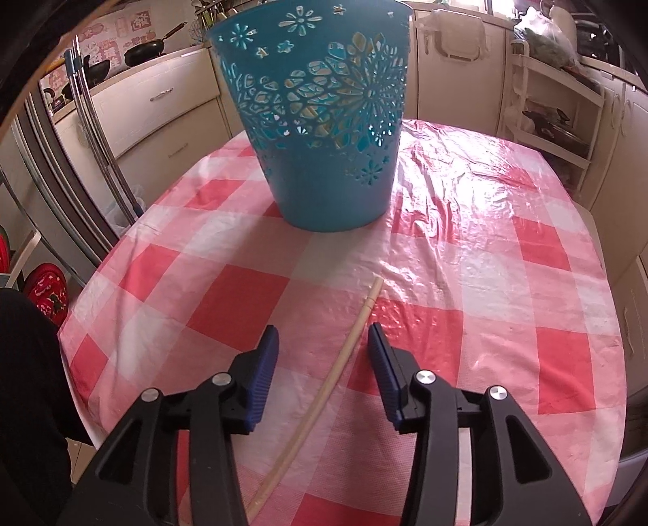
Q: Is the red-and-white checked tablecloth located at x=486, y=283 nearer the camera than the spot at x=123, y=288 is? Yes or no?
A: Yes.
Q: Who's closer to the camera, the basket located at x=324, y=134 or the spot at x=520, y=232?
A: basket located at x=324, y=134
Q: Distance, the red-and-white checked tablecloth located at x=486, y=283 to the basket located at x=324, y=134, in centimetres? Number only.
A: 13.4
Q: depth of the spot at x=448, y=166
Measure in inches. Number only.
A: 9.0
